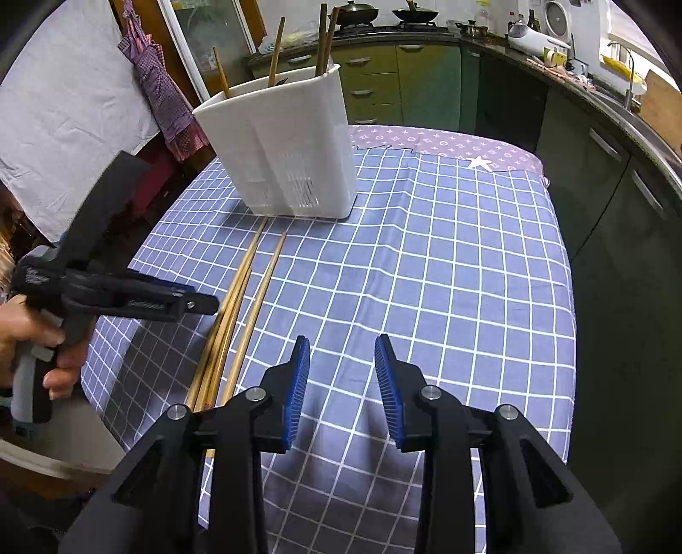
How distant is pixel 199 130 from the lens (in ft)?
3.334

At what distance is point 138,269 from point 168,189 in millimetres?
1244

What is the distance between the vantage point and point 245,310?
0.246m

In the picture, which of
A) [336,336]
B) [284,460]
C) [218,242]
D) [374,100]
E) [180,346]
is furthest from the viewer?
[374,100]

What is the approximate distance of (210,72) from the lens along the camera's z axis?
86.3 centimetres

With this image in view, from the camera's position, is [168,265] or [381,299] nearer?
[381,299]

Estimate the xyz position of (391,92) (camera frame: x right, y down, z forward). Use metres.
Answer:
(0.330, -1.181, 1.304)

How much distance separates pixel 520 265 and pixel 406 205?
14.0cm

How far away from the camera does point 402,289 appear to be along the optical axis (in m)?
0.226

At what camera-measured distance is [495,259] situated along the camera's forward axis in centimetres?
22.2

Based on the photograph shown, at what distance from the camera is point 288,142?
8.15 inches

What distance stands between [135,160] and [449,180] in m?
0.325

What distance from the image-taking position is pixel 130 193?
120mm

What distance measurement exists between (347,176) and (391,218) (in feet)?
0.210

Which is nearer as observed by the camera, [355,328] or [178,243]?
[355,328]

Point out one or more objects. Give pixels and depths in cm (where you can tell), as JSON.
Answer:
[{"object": "chopsticks", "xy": [239, 298], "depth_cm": 25.0}, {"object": "holder", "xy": [286, 149], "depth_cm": 21.6}, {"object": "dark counter", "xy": [597, 107]}, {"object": "purple patterned cloth", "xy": [448, 143], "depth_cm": 34.2}, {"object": "table", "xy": [469, 256], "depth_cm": 23.0}]

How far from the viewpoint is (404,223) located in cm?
26.6

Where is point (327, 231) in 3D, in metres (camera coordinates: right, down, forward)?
(-0.012, -0.054, 0.280)
